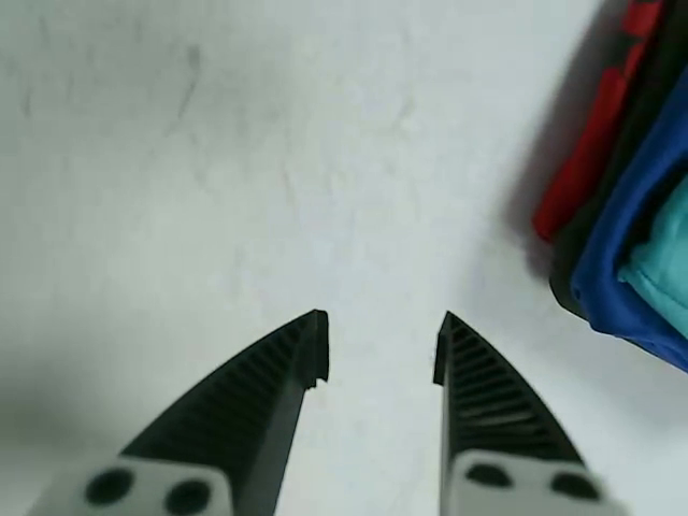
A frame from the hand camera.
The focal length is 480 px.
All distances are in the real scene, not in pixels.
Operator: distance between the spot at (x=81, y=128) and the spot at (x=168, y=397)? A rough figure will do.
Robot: about 0.13 metres
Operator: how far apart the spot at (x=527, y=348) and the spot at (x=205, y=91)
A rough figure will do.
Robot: about 0.20 metres
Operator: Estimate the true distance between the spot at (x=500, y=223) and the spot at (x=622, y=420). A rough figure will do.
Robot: about 0.13 metres
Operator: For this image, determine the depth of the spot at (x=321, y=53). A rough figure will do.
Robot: about 0.22 metres
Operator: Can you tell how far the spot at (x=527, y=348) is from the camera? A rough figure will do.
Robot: about 0.25 metres
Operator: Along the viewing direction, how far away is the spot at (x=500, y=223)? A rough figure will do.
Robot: about 0.24 metres
